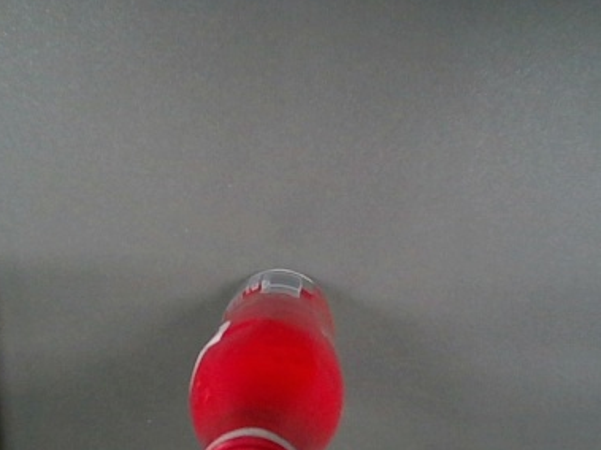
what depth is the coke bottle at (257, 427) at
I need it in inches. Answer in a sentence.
Looking through the camera, the coke bottle at (257, 427) is about 6.2 inches away.
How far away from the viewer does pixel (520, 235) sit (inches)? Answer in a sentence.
In camera coordinates, pixel (520, 235) has a depth of 11.8 inches.
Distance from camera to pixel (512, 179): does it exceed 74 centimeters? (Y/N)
N
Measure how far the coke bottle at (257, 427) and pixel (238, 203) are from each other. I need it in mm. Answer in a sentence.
As the crow flies, the coke bottle at (257, 427) to pixel (238, 203) is 152 millimeters.
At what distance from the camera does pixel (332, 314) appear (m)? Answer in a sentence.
The estimated depth of pixel (332, 314) from the camera is 0.300 meters.
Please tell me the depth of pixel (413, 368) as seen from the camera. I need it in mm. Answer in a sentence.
Seen from the camera, pixel (413, 368) lies at a depth of 304 millimeters.
